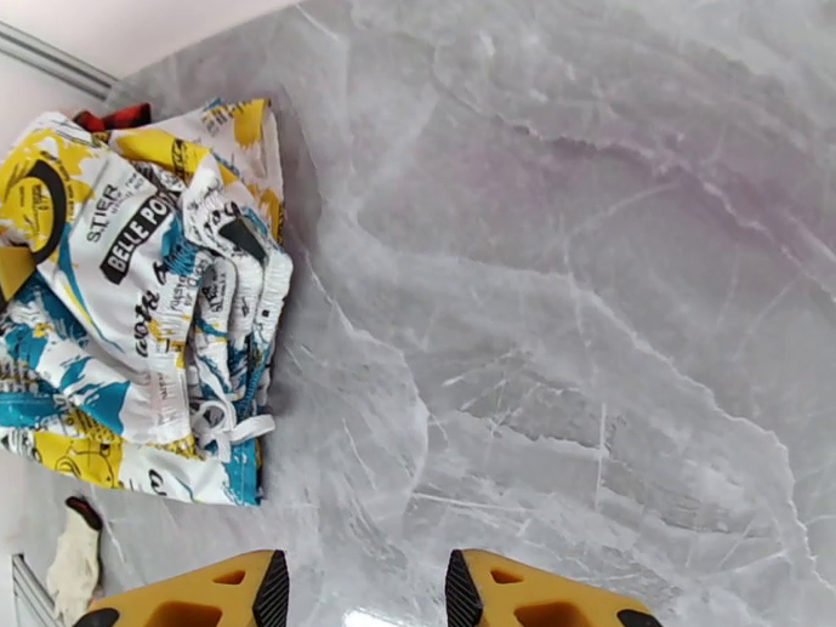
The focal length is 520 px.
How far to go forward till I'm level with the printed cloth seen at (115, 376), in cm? 17.4 cm
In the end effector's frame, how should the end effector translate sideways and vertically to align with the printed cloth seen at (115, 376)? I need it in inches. Left: 5.9 in and down: 2.9 in
